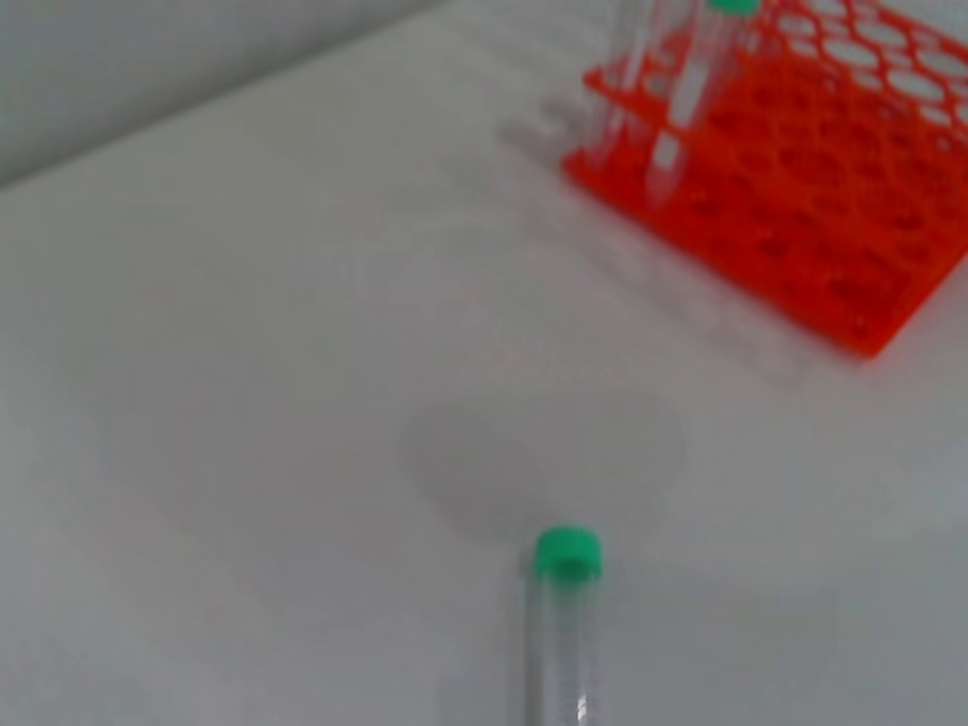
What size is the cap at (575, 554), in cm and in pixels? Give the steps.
Actual size: about 2.2 cm
Edges: (534, 554), (601, 554)
Size in pixels = 601 - 534 = 67 px
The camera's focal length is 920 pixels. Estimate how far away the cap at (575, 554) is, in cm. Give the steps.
Distance from the camera = focal length * actual size / size in pixels = 920 * 2.2 / 67 = 30.2 cm
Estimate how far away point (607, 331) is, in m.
0.385
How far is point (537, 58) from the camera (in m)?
0.519
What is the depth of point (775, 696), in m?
0.288
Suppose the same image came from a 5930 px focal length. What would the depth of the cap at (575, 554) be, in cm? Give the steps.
Distance from the camera = focal length * actual size / size in pixels = 5930 * 2.2 / 67 = 194.7 cm
